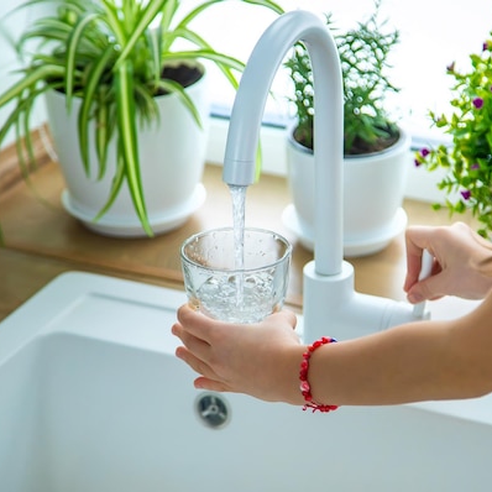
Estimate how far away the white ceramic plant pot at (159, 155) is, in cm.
136.1
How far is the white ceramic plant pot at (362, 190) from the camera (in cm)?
131.1
